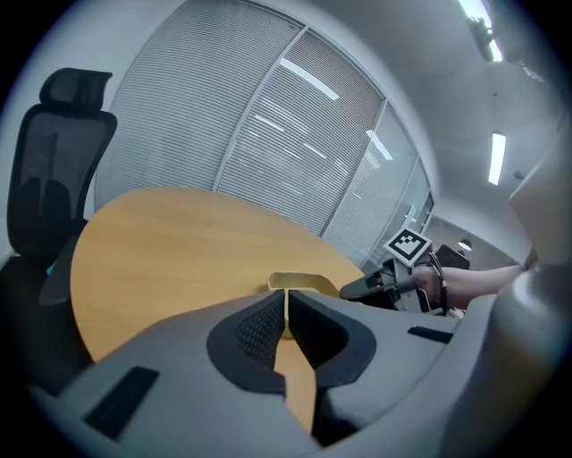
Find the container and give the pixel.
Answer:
[304, 282]
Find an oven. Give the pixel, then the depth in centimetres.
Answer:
not in this picture
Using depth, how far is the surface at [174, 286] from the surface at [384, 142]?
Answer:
around 230.5 cm
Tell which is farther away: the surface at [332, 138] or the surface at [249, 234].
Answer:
the surface at [332, 138]
